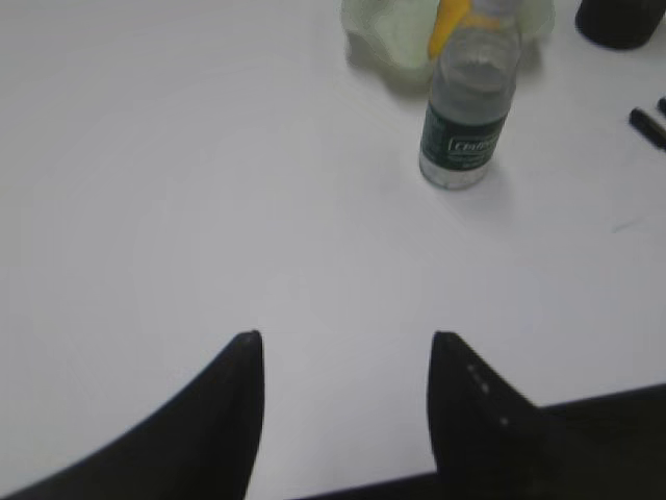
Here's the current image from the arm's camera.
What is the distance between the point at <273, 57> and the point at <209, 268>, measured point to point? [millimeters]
Roughly 246 mm

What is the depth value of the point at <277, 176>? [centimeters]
Roughly 44.1 cm

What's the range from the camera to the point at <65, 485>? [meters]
Roughly 0.063 m

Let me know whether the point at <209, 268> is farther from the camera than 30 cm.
Yes

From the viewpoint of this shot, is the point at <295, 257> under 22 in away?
Yes

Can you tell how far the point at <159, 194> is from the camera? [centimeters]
Roughly 43.2 cm

